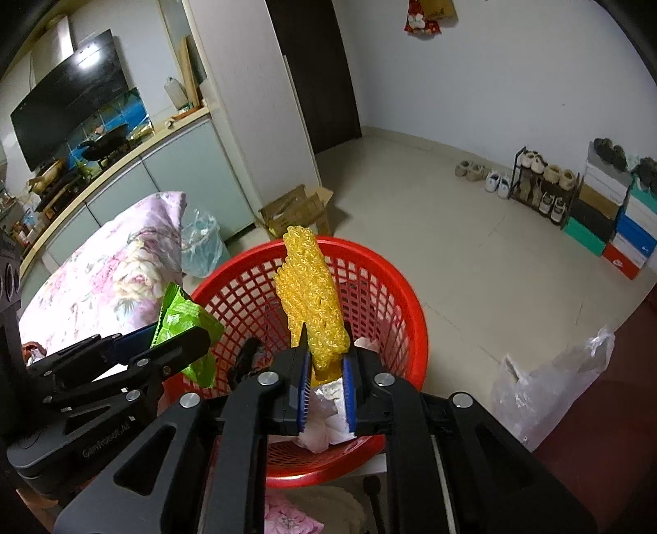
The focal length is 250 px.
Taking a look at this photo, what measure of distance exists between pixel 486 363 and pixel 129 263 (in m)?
0.950

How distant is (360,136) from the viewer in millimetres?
2183

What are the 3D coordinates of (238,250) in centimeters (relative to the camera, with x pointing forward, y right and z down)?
(133.8, -48.4, -10.9)

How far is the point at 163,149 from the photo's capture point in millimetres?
885

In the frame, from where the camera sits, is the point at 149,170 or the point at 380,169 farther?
the point at 380,169

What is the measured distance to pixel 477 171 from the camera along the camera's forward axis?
1.303 meters

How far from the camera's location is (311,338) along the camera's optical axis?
9.8cm

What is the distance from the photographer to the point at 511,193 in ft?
3.783

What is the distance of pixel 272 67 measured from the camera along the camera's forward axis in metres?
0.747

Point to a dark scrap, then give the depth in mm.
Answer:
(242,362), 245 mm

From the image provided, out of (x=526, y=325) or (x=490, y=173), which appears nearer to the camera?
(x=526, y=325)

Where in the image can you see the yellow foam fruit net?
[312, 300]

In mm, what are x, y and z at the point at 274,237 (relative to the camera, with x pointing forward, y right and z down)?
(1064, -225, -139)

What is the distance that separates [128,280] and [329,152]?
6.812 feet

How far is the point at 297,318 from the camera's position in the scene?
135 millimetres

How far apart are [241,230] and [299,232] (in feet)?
4.508

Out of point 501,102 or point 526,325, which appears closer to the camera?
point 526,325

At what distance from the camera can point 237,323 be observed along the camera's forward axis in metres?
0.252

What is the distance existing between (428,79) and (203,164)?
1564 millimetres
